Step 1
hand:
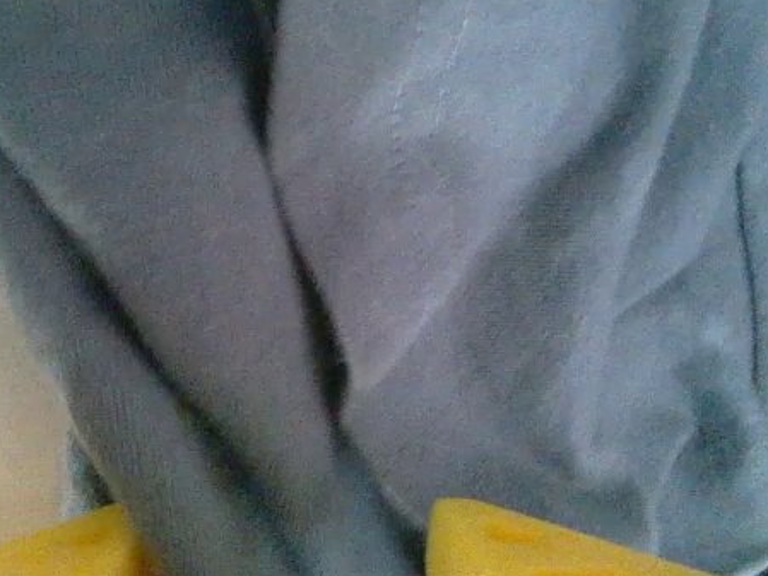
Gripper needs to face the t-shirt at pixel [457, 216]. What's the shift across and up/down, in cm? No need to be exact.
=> 2 right, 4 up
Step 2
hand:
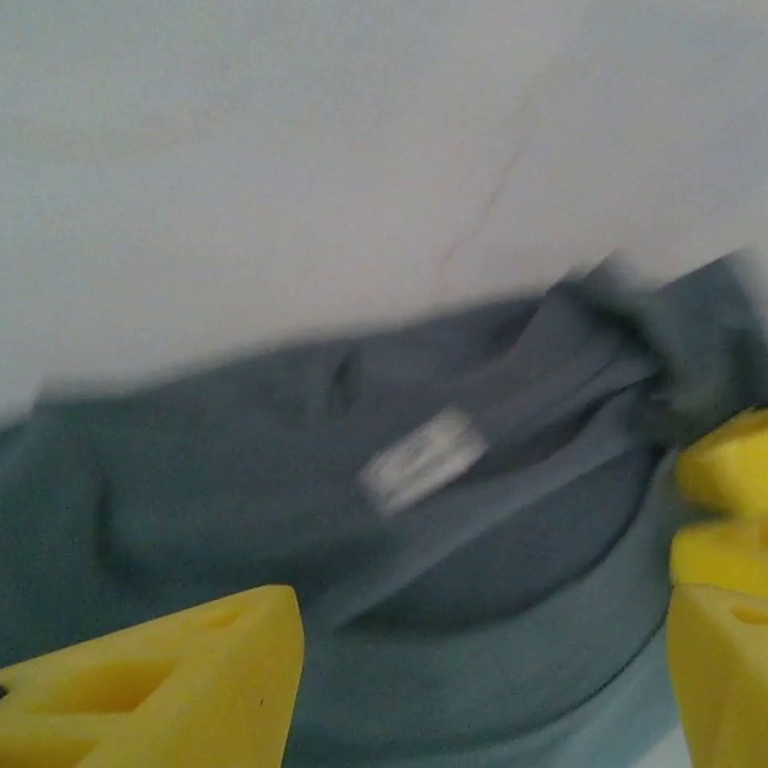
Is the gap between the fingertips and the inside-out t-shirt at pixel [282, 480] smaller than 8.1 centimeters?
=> no
